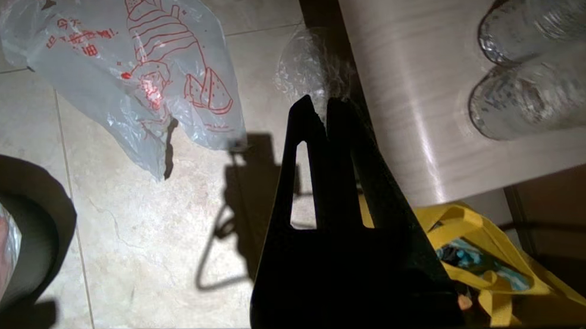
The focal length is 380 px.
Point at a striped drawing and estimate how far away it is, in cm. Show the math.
Position in the image: (165, 41)
Edge pixels: (134, 79), (198, 42)
Apparent size = √((198 − 134)² + (79 − 42)²) = 74 px
Physical size ≈ 12.9 cm
Depth = focal length × physical size ÷ apparent size = 380 × 12.9 ÷ 74 = 66.2 cm
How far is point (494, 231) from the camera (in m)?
0.46
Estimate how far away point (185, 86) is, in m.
0.68
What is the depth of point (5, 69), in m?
0.72
